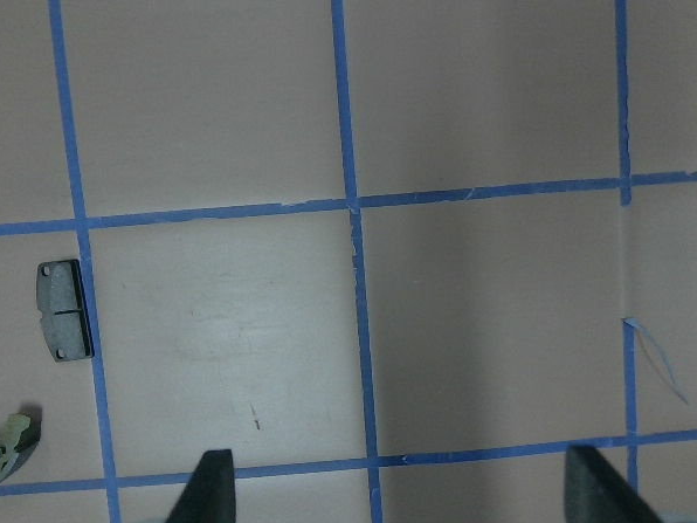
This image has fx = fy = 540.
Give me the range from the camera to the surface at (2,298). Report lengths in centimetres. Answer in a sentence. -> The surface at (2,298) appears at a camera distance of 48.2cm.
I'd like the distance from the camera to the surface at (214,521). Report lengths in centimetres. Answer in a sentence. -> The distance from the camera to the surface at (214,521) is 12.6cm.
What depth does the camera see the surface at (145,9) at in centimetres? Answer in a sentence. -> The surface at (145,9) is at a depth of 46.0cm.
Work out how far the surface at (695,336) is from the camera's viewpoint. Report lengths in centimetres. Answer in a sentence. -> In this image, the depth of the surface at (695,336) is roughly 48.9cm.
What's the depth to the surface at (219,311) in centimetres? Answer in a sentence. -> The distance between the lens and the surface at (219,311) is 48.5cm.
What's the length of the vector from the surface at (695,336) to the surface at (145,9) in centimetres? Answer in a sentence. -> The surface at (145,9) lies at a distance from the surface at (695,336) of about 56.6cm.
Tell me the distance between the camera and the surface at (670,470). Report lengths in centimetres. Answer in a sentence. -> In camera coordinates, the surface at (670,470) has a depth of 50.2cm.
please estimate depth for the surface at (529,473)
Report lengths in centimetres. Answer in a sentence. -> The depth of the surface at (529,473) is 50.1cm.
